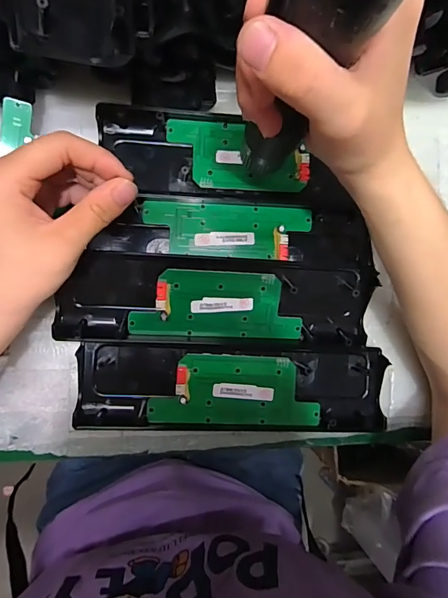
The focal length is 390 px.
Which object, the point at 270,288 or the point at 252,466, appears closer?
the point at 270,288

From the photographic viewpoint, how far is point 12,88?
0.945 feet

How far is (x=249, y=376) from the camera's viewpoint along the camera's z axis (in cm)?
30.9

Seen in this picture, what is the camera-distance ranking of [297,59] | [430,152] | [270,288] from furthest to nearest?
[430,152]
[270,288]
[297,59]

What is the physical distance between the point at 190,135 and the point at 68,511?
0.42 m

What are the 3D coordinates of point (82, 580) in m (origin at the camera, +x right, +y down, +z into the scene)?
(-0.102, 0.203, 0.278)

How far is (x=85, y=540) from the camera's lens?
395 mm

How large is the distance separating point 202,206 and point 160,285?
7.7cm

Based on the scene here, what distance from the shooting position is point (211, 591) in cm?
25.9

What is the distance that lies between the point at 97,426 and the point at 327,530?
3.491ft

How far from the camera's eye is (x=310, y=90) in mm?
143

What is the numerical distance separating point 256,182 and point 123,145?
113mm

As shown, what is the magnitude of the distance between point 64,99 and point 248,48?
23.7 centimetres

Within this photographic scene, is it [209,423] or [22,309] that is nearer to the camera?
[22,309]

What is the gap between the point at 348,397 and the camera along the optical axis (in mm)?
330

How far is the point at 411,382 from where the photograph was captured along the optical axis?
0.34 metres

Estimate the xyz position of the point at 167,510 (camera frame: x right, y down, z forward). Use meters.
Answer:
(-0.058, 0.216, 0.394)

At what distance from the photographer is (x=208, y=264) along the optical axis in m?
0.31

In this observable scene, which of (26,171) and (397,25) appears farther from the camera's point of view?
(26,171)

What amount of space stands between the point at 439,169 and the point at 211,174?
0.681ft

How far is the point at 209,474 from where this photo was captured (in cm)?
45.0

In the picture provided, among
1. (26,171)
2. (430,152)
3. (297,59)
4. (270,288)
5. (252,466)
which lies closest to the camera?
(297,59)

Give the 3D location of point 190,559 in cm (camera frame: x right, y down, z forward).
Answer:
(-2.5, 19.5, 28.9)
